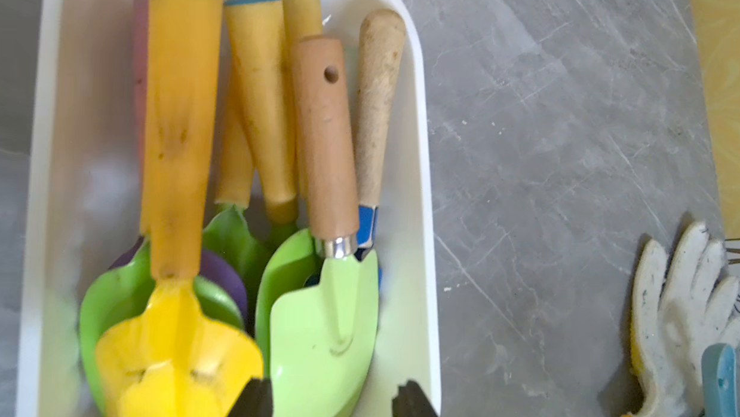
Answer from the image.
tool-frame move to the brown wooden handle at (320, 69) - Left: 0.0 in, up: 2.0 in, forward: 4.0 in
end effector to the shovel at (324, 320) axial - 2.7 in
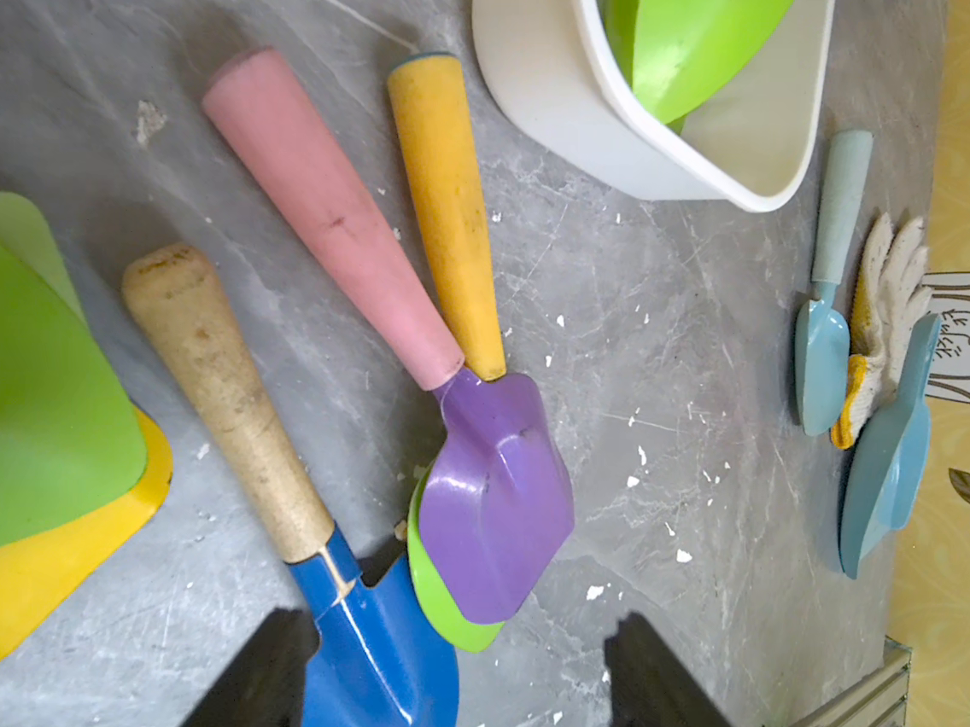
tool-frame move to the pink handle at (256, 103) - Left: 1.9 in, up: 2.7 in, forward: 3.7 in
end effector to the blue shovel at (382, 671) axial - 2.4 in
